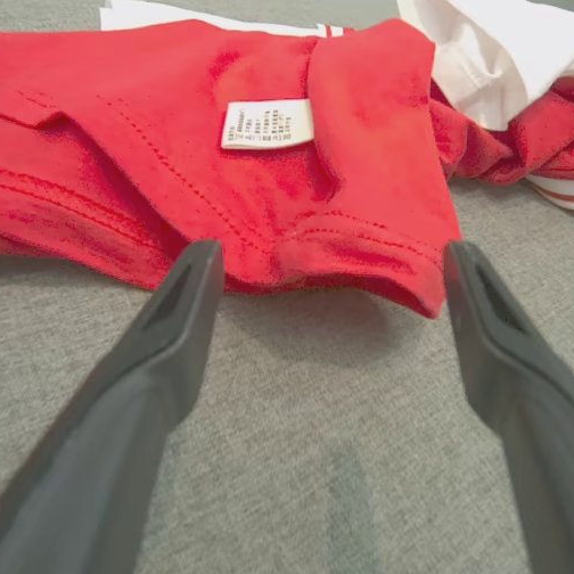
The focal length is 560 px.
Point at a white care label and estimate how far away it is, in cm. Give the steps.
Position in the image: (265, 124)
Edge pixels: (224, 126), (311, 122)
Apparent size = sqrt((311 - 224)**2 + (126 - 122)**2) = 87 px
Actual size ~ 2.8 cm
Depth = focal length * actual size / apparent size = 560 * 2.8 / 87 = 18.0 cm
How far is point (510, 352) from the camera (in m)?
0.081
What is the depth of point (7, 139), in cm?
14.8
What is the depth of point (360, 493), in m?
0.136
